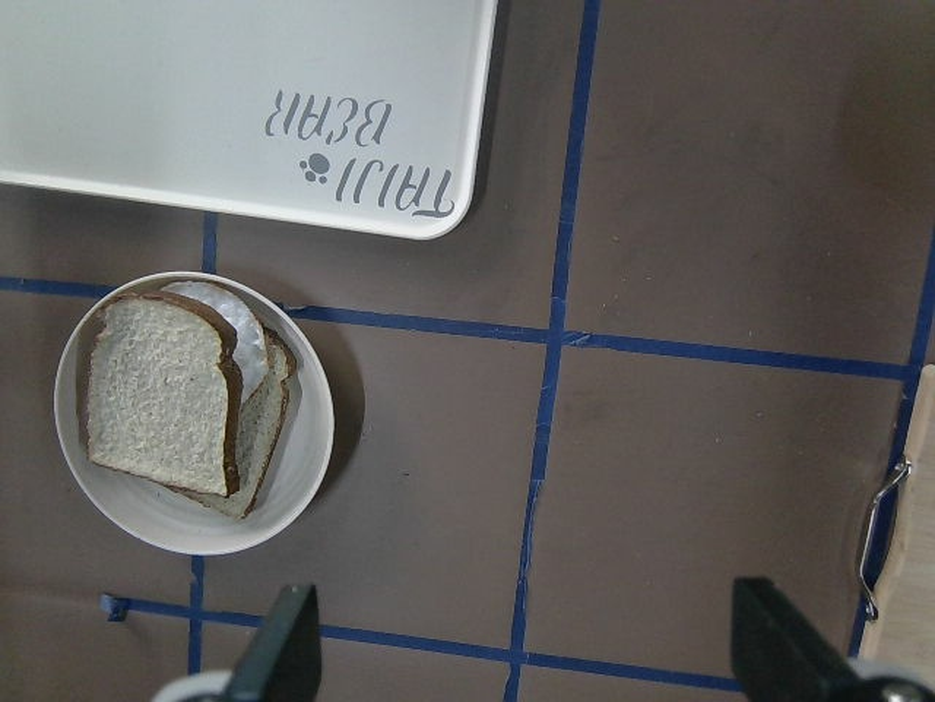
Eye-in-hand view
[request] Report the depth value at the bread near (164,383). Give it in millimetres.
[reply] 447 millimetres
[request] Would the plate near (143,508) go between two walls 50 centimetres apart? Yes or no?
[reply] yes
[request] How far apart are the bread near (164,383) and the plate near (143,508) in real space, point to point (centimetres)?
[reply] 11 centimetres
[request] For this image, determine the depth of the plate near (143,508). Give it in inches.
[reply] 19 inches
